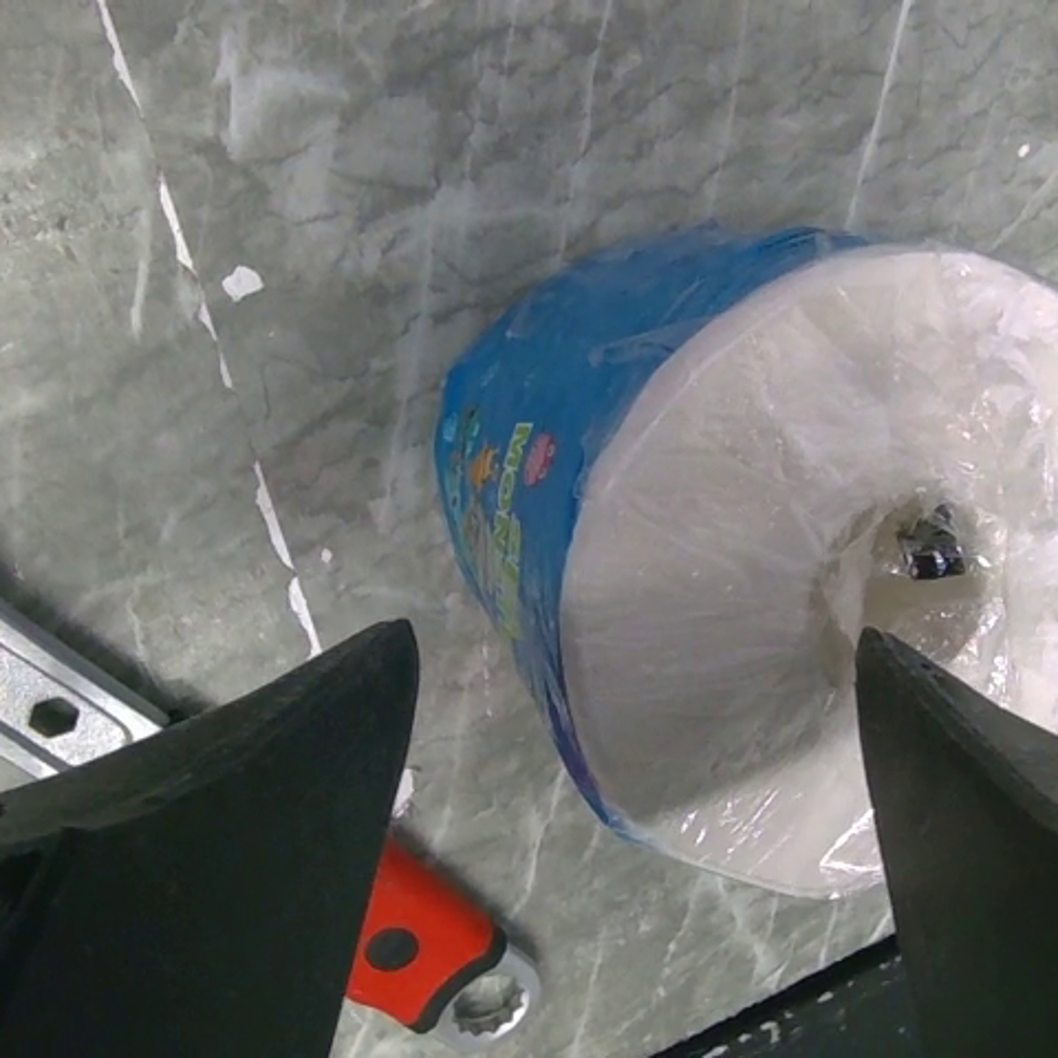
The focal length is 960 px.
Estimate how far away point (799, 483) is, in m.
0.14
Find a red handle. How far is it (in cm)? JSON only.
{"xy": [430, 946], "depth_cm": 24.1}
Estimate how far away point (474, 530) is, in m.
0.18
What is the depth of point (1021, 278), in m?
0.14
